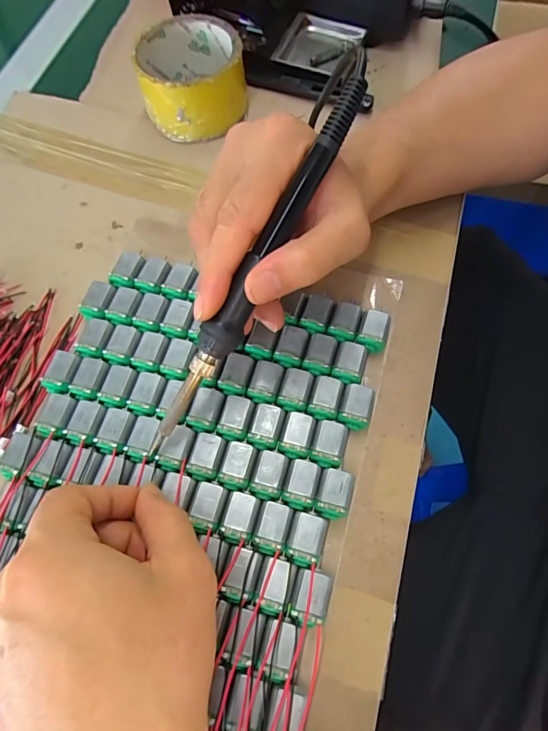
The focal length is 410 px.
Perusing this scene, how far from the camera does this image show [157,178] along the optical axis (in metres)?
0.340

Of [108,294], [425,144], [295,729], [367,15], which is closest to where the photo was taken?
[295,729]

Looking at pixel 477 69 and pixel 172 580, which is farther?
pixel 477 69

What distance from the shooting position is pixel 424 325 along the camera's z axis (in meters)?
0.283

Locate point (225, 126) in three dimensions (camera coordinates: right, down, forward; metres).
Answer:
(-0.041, -0.202, 0.356)

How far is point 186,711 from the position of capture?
0.132 metres

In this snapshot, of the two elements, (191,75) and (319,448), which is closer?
(319,448)

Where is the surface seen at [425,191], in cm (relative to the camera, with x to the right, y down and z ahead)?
(10.3, -11.8, 28.0)

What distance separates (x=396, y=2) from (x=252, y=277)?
0.335 meters

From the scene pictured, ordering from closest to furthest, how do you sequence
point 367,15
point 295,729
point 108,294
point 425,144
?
point 295,729, point 425,144, point 108,294, point 367,15

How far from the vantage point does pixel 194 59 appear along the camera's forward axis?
0.371 metres

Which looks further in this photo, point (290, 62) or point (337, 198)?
point (290, 62)

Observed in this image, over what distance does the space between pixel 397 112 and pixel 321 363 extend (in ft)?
0.555

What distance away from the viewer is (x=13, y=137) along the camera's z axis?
0.361 metres

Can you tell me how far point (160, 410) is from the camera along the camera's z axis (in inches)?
9.83

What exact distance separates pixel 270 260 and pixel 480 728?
1.222 ft

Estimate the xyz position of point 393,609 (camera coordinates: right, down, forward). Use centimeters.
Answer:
(6.6, 13.4, 21.8)

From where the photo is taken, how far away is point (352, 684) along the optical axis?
20.5cm

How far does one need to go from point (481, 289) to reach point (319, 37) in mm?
298

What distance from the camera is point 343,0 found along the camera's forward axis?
362 millimetres

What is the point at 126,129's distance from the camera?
36.2cm

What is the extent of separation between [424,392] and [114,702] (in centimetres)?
22.1

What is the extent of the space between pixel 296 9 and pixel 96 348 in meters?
0.359
